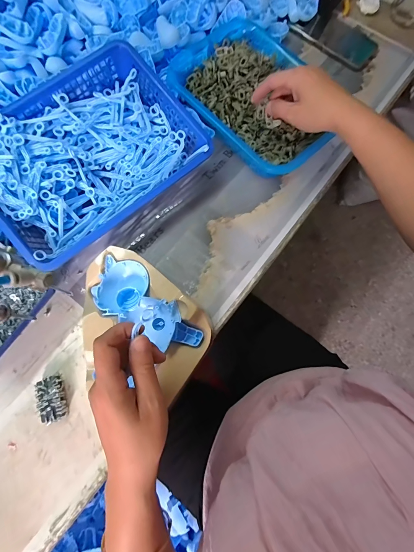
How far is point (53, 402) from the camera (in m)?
0.329
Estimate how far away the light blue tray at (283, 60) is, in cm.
42.9
